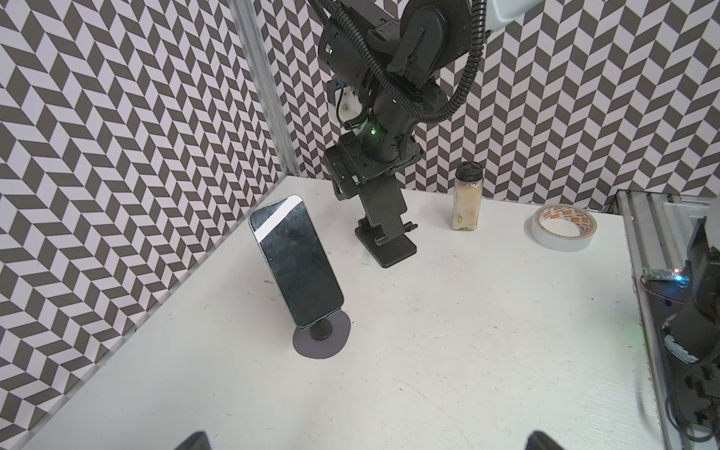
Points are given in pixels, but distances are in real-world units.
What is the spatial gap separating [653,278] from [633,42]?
31.7cm

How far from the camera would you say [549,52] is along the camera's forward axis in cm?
53.3

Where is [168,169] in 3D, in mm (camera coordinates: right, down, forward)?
(-335, -86, 574)

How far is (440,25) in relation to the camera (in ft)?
0.909

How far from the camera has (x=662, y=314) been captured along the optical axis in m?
0.389

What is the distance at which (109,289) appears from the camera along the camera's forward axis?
49.3 centimetres

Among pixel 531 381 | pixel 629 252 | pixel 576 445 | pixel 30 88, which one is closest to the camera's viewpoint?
pixel 576 445

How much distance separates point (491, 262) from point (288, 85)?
22.07 inches

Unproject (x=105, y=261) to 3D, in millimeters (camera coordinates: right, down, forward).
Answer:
(-394, 56, 489)

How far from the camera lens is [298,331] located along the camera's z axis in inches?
17.71

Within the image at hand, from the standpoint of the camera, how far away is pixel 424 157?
714mm

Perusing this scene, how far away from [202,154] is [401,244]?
419mm

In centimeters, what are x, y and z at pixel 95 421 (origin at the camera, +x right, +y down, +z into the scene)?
(-34.8, 24.2, 38.9)

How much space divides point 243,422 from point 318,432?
0.315 feet

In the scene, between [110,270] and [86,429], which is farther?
[110,270]

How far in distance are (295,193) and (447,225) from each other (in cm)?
35.0

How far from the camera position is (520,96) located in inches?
22.86

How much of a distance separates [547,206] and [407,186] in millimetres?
305

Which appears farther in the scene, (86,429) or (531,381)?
(86,429)

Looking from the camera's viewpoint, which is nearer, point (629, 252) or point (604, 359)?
point (604, 359)

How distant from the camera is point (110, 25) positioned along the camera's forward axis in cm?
48.8

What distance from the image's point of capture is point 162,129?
1.844 ft

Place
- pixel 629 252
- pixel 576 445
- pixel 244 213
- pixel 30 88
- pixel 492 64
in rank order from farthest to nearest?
1. pixel 244 213
2. pixel 492 64
3. pixel 629 252
4. pixel 30 88
5. pixel 576 445
